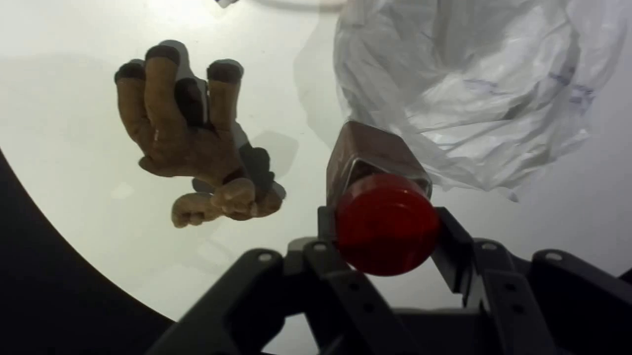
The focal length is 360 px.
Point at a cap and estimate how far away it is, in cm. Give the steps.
Position in the image: (387, 217)
Edges: (384, 173), (392, 275)
Apparent size = sqrt((392 - 384)^2 + (275 - 173)^2) = 102 px
Real size: about 4.3 cm
Distance = focal length * real size / apparent size = 360 * 4.3 / 102 = 15.2 cm
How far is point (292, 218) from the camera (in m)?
0.504
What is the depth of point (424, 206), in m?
0.145
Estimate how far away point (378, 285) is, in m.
0.604
